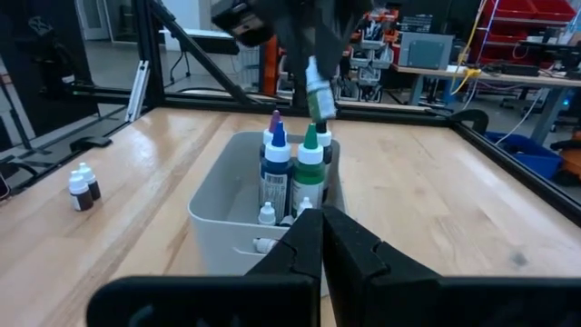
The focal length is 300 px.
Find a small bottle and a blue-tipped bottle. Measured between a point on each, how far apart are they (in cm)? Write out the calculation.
Small bottle: pixel (82, 199), depth ≈ 34.4 cm
Blue-tipped bottle: pixel (277, 171), depth ≈ 31.3 cm
Difference in the image plane ≈ 23.4 cm
Depth difference = 34.4 - 31.3 = 3.1 cm
Total distance = sqrt(difference in the image plane^2 + depth difference^2) = sqrt(23.4^2 + 3.1^2) = 23.6 cm
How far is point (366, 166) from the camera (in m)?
0.500
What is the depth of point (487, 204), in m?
0.414
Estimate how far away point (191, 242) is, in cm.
31.2
